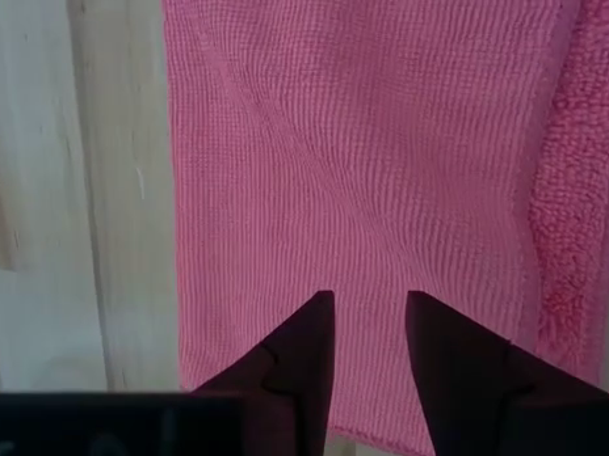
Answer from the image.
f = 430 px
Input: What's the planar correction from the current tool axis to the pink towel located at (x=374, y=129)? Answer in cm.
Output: The gripper should go 0.2cm to the right and 4.2cm up.
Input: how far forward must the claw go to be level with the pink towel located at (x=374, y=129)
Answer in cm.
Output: Roughly 4.7cm ahead of the tips.
